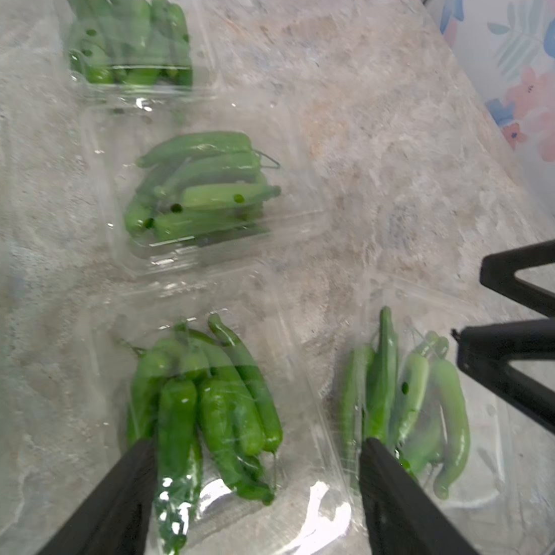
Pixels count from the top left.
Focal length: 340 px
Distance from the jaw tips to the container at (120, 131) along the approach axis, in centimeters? Around 26.0 cm.
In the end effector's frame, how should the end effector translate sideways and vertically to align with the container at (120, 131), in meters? 0.125 m left, 0.047 m up.
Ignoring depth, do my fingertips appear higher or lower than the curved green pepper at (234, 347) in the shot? Lower.
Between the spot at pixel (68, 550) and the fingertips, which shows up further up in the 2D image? The fingertips.
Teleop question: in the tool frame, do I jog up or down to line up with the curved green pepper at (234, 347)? Down.
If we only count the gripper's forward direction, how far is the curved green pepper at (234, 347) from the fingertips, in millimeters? Around 131 mm.
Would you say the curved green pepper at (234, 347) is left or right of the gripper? Left.
